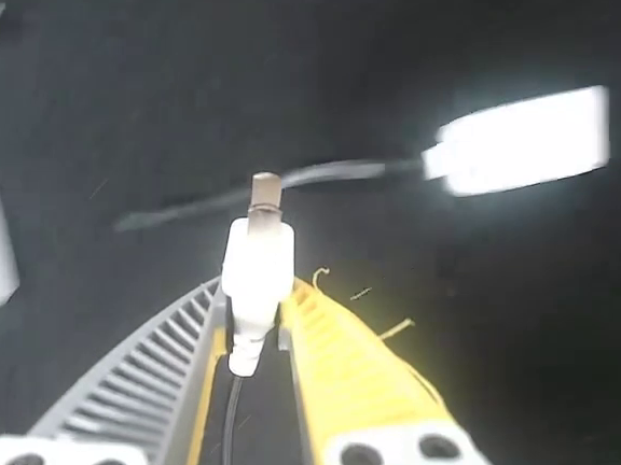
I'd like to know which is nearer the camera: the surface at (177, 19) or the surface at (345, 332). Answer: surface at (345, 332)
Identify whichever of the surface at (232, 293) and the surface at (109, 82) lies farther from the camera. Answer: surface at (109, 82)
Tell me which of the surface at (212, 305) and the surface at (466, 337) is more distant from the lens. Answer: surface at (466, 337)
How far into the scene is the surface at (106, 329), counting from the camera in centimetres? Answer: 22.2
